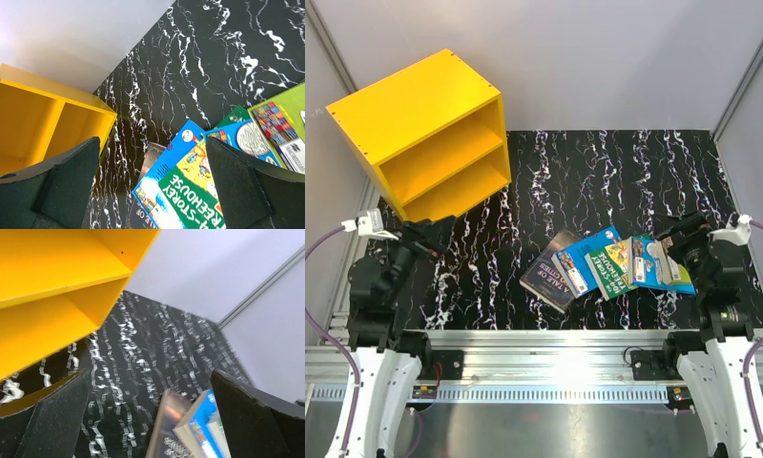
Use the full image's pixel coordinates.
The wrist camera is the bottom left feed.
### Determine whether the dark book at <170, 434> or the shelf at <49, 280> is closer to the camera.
shelf

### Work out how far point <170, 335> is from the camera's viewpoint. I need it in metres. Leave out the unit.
0.735

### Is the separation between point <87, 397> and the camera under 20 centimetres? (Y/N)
Y

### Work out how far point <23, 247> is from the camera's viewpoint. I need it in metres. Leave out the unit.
0.281

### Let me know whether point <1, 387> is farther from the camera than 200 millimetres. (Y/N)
Y

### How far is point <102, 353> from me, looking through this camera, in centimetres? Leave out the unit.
50.2

